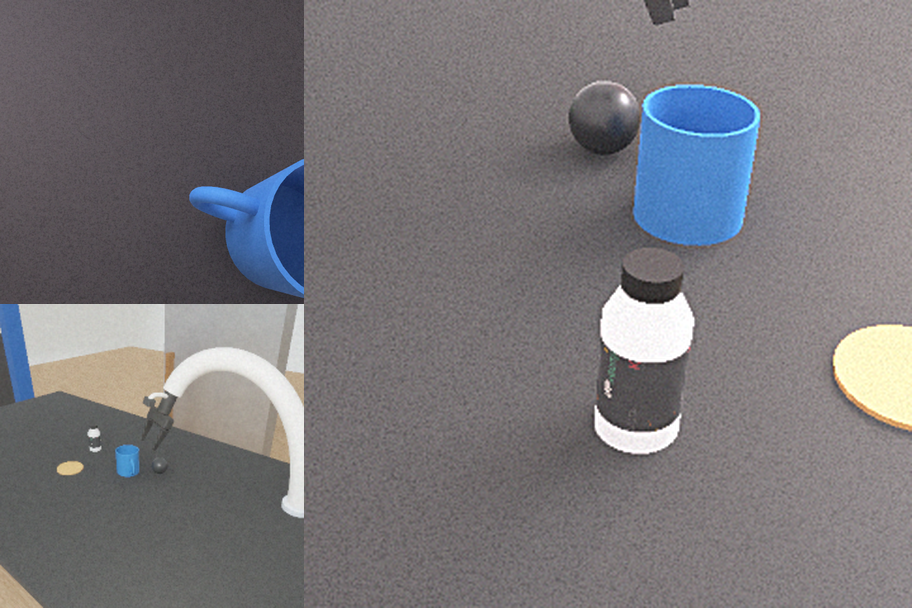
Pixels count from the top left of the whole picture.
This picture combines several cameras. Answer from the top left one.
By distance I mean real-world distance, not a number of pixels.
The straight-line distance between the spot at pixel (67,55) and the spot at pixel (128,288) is 18.2 cm.
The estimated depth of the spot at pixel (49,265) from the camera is 25.7 cm.
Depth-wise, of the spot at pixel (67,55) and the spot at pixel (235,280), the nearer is the spot at pixel (235,280).
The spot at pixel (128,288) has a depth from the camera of 25.5 cm.
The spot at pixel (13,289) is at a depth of 25.2 cm.
